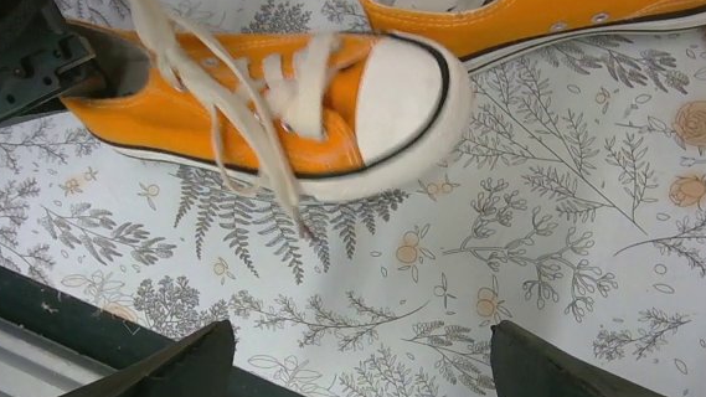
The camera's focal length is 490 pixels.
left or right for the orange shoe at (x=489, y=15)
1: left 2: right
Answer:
2
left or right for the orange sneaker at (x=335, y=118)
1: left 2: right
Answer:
1
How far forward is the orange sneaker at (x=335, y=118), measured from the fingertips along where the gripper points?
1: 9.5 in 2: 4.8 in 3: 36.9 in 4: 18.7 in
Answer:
2
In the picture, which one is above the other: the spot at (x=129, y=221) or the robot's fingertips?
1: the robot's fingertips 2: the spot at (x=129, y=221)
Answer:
2
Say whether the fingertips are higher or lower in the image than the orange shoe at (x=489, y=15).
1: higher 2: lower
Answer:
2
